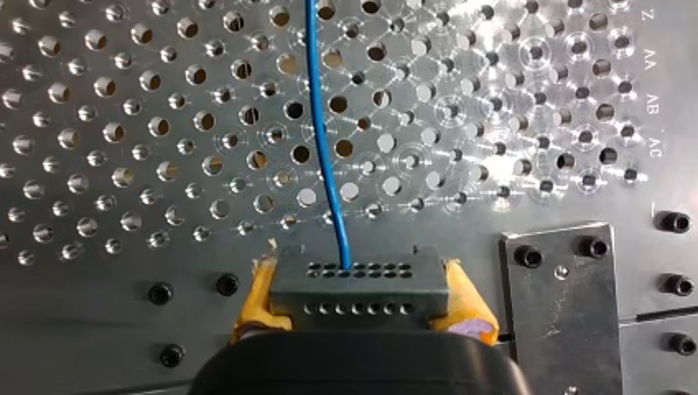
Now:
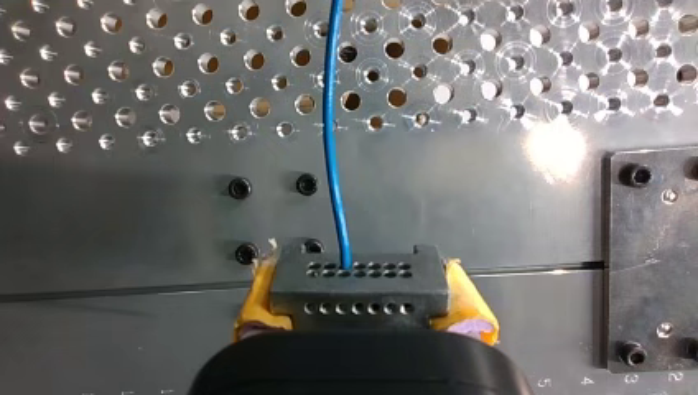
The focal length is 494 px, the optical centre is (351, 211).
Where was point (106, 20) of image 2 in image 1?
[17, 143]
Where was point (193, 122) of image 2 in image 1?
[110, 234]
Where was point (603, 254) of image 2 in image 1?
[509, 328]
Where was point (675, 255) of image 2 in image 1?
[573, 325]
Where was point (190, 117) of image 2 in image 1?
[106, 230]
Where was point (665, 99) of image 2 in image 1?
[549, 184]
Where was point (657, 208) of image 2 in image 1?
[552, 283]
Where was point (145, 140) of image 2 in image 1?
[63, 255]
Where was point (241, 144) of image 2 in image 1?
[159, 251]
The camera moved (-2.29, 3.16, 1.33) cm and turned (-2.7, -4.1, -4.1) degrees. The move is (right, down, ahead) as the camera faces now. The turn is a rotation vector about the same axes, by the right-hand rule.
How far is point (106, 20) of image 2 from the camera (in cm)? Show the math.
In image 1: (17, 143)
Lens distortion: small
Corrected for the turn = (17, 143) rotated by (2.7, 4.1, 4.1) degrees = (70, 101)
Disparity in y = 101 − 20 = 81 px
Pixels from centre = 101 − 211 = -110 px
Depth = (focal length × move down − pixels from centre × move ahead) / disparity = (494 × 3.16 − (-110) × 1.33) / 81 = (1561.04 − (-146.3)) / 81 = 1707.34 / 81 = 21.1 cm
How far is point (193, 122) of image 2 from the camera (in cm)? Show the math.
In image 1: (110, 234)
Lens distortion: small
Corrected for the turn = (110, 234) rotated by (2.7, 4.1, 4.1) degrees = (152, 195)
Disparity in y = 195 − 122 = 73 px
Pixels from centre = 195 − 211 = -16 px
Depth = (focal length × move down − pixels from centre × move ahead) / disparity = (494 × 3.16 − (-16) × 1.33) / 73 = (1561.04 − (-21.28)) / 73 = 1582.32 / 73 = 21.7 cm
